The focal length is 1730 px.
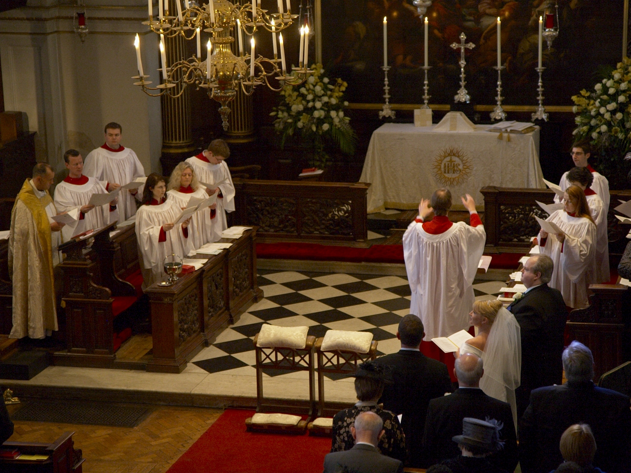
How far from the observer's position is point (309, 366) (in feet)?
44.9

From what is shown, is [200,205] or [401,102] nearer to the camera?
[200,205]

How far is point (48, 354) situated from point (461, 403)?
24.9 feet

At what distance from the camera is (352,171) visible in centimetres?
2681

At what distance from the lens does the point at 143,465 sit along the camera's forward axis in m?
12.6

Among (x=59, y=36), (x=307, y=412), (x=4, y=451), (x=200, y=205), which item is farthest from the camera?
(x=59, y=36)

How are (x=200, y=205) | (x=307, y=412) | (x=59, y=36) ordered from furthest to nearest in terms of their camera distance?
(x=59, y=36)
(x=200, y=205)
(x=307, y=412)

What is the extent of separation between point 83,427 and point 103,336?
1.77 meters

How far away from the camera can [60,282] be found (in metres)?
16.1

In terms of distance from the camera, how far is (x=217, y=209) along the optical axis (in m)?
19.5

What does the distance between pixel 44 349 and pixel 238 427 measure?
2.97 meters

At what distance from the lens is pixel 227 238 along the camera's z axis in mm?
18488

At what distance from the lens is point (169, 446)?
1319 cm

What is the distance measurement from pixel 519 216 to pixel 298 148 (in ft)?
21.1

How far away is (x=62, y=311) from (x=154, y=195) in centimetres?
175

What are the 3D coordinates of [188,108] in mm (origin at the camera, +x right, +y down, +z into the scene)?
(-1830, -1852, 24979)

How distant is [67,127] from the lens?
23.9m

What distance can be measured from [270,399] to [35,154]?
1061cm

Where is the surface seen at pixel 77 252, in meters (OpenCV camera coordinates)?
(-2.12, 0.14, 15.38)

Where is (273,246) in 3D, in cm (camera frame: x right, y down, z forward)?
(-53, 13, 2198)

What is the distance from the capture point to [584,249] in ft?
49.9

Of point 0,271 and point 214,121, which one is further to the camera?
point 214,121

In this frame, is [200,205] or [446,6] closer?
[200,205]
